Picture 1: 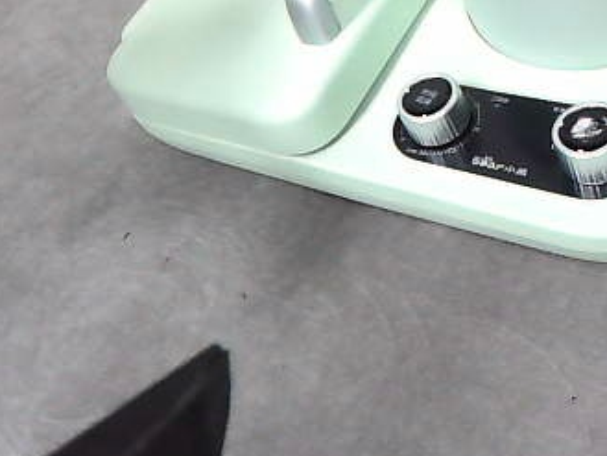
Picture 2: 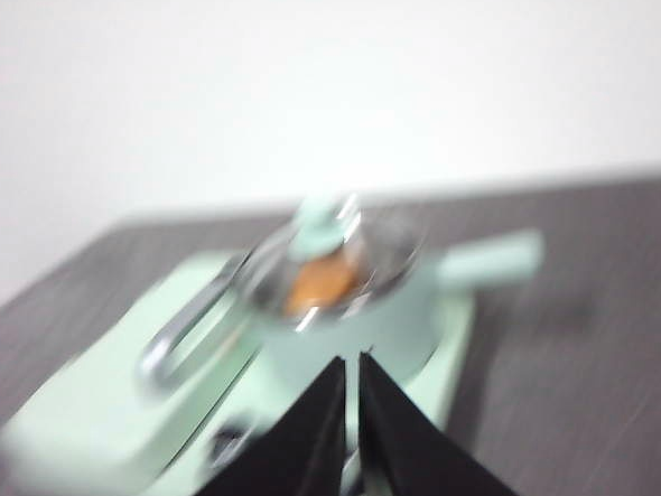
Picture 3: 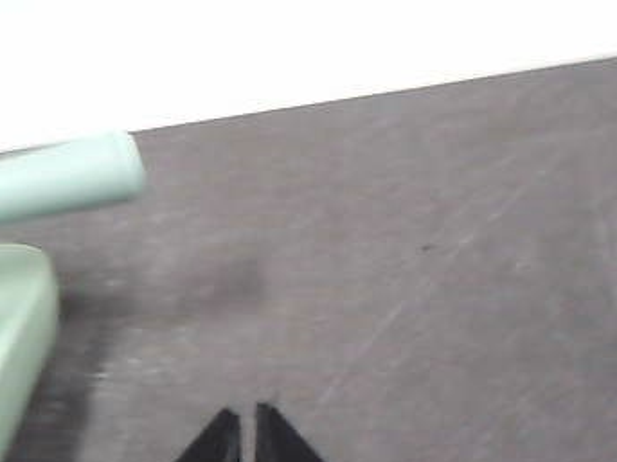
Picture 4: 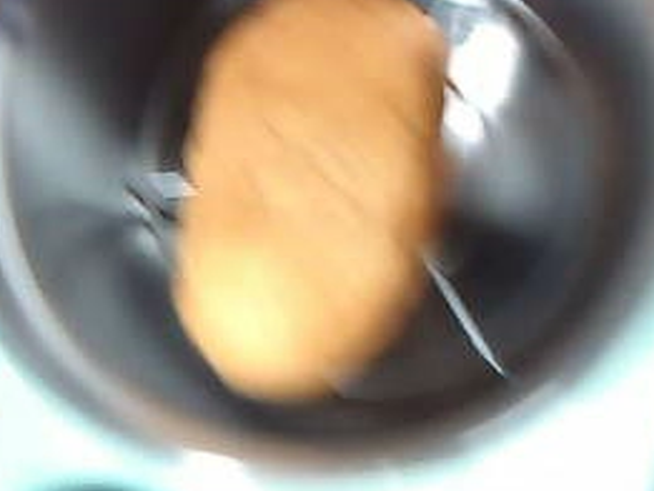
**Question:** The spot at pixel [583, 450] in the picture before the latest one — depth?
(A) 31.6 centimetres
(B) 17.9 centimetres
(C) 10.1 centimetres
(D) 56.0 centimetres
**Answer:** A

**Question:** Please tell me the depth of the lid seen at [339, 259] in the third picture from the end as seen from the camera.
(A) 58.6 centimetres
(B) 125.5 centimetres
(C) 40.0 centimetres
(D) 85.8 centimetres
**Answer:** C

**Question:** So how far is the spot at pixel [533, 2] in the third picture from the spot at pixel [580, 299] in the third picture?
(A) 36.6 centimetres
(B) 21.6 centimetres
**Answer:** A

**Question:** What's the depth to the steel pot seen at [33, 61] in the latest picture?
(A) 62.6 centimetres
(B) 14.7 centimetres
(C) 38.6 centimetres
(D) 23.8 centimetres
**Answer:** D

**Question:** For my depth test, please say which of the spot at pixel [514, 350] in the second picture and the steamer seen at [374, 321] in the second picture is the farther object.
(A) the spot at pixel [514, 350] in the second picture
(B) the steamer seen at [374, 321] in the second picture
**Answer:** A

